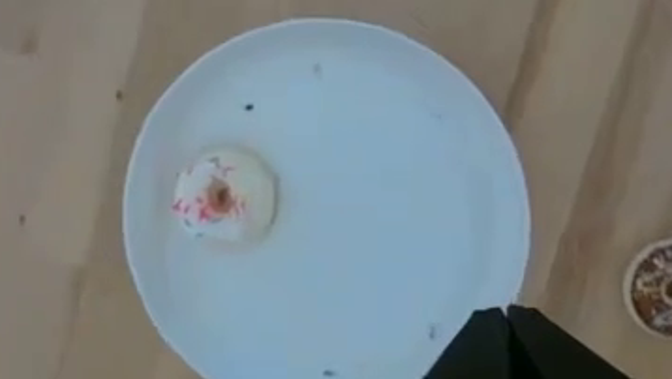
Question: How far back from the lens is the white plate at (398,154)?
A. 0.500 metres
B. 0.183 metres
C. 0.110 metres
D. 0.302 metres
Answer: D.

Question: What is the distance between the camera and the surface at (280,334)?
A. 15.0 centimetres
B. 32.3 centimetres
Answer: B.

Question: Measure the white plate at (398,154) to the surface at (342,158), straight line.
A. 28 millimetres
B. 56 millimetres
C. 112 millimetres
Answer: A.

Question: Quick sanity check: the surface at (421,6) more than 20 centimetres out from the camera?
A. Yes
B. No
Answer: A.

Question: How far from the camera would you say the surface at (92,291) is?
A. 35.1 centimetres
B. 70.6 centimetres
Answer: A.

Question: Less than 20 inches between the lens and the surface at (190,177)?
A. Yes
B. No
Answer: A.

